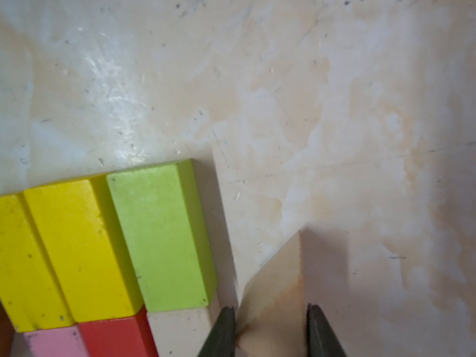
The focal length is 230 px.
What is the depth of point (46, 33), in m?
0.092
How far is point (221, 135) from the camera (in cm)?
9.9
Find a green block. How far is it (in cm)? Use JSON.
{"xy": [161, 237], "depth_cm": 9.6}
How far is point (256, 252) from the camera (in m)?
0.112
